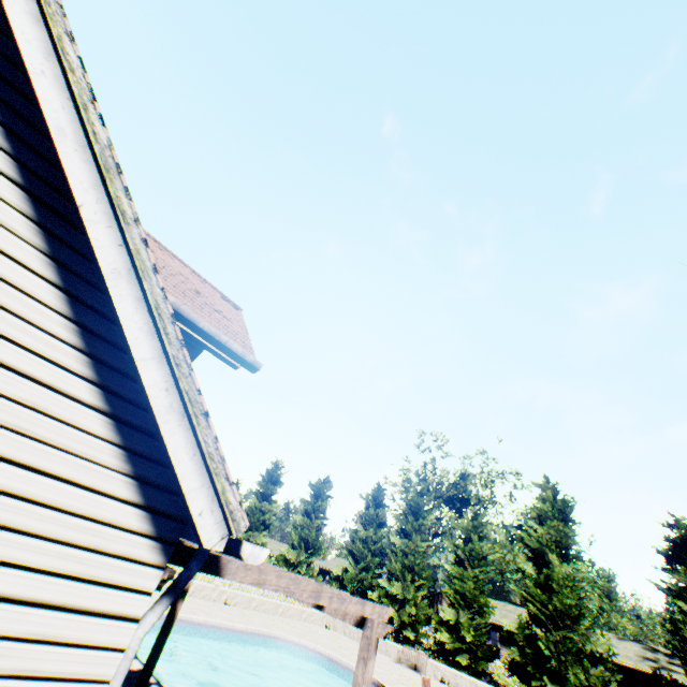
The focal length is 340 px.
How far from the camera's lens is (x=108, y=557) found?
2.45 m

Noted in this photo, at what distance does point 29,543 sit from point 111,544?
471 millimetres

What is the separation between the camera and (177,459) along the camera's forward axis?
2.53 meters

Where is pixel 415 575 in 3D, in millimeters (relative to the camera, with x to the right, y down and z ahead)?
(5886, 18880, 27906)

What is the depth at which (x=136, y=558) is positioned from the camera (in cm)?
257

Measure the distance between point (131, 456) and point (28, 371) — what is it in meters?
0.91

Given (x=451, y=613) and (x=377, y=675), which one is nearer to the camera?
(x=377, y=675)

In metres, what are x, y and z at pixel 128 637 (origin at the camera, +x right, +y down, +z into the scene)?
(-1.53, 2.09, 2.45)

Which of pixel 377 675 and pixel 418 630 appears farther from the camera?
pixel 418 630

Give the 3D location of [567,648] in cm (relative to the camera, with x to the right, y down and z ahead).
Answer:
(1255, 1713, 1927)

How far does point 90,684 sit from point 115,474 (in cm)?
129

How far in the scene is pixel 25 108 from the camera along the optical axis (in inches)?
103

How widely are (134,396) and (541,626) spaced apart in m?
29.4

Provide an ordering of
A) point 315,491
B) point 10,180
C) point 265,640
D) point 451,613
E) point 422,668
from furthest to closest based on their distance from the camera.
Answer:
1. point 315,491
2. point 451,613
3. point 422,668
4. point 265,640
5. point 10,180

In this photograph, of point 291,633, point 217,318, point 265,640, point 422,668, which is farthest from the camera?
point 422,668

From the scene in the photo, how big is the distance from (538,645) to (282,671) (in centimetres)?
1528

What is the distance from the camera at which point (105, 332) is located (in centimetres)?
271

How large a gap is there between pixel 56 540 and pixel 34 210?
232cm

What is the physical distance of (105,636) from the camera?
92.8 inches

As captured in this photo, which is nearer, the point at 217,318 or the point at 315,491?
the point at 217,318

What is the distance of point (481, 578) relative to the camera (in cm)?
2533

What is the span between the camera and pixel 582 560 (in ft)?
74.5

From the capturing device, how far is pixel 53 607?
2.20 metres
